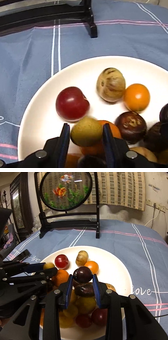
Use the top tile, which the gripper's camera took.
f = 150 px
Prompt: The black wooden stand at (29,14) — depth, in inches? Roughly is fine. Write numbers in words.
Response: twelve inches

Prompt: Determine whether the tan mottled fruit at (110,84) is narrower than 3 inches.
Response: yes

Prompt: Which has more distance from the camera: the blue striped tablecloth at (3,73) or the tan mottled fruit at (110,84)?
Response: the blue striped tablecloth

